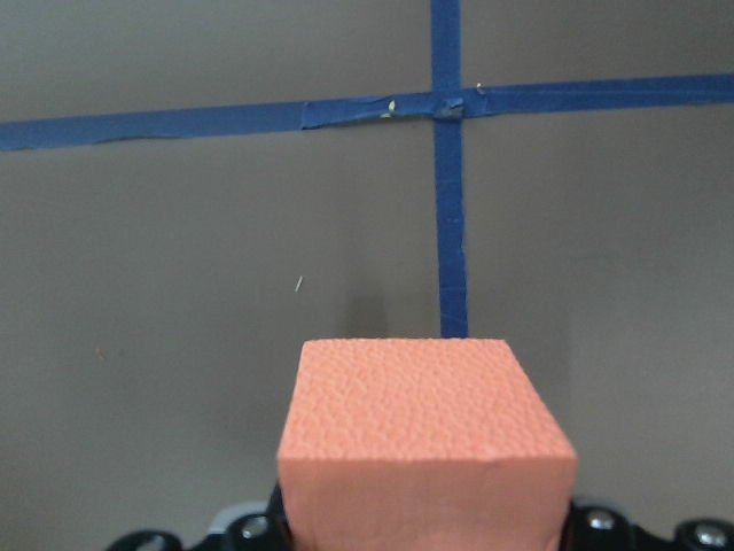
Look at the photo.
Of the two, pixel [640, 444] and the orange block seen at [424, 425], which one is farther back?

pixel [640, 444]

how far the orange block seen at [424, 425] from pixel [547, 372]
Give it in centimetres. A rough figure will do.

9 cm

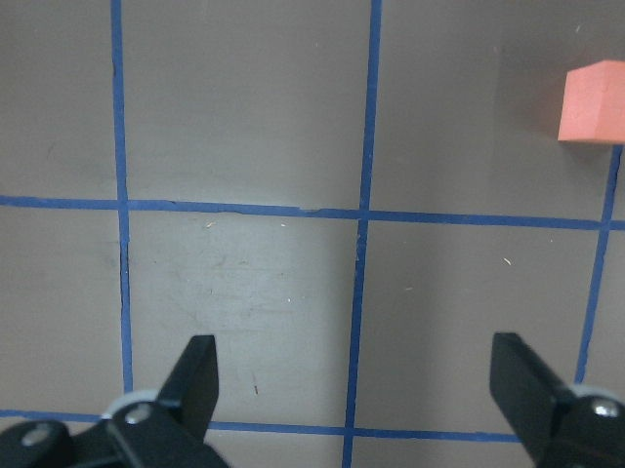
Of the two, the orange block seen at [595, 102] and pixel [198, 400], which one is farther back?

the orange block seen at [595, 102]

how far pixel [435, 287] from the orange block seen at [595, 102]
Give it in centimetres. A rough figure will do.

22 cm

